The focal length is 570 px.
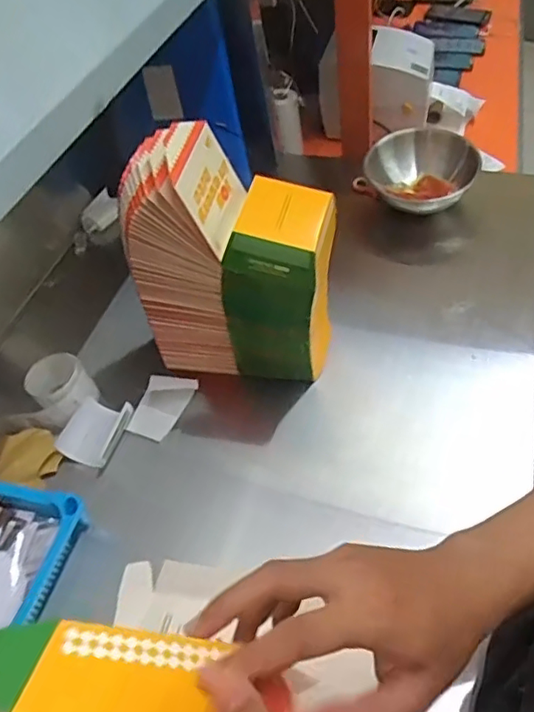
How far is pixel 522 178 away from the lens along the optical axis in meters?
0.973

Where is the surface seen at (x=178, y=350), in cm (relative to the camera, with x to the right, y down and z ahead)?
(-11.7, -1.2, 79.2)

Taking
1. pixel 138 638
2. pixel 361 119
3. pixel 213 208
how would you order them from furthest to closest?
pixel 361 119, pixel 213 208, pixel 138 638

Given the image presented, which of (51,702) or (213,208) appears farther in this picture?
(213,208)

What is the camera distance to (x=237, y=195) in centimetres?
65.1

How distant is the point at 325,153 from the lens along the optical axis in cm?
115.1

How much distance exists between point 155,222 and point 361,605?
0.430 m

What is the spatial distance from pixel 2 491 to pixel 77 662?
1.670 ft

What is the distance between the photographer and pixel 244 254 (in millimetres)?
599

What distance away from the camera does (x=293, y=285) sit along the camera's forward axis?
2.017 feet

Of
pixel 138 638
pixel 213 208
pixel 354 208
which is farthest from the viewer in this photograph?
pixel 354 208

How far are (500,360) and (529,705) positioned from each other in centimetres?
49.1

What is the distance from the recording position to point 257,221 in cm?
64.6

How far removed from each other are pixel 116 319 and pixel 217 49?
0.494m

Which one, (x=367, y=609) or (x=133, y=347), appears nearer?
(x=367, y=609)

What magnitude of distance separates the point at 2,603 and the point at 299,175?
868 millimetres

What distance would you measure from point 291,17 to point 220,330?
849 mm

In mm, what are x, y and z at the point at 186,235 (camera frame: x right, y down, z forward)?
(-83, -129, 603)

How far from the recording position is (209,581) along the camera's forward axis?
658 millimetres

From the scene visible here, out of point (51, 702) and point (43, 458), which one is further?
point (43, 458)

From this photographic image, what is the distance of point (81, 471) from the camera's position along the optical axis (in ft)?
2.599

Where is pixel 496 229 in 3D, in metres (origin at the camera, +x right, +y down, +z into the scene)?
(0.451, -0.251, 1.053)

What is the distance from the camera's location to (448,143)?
36.75 inches
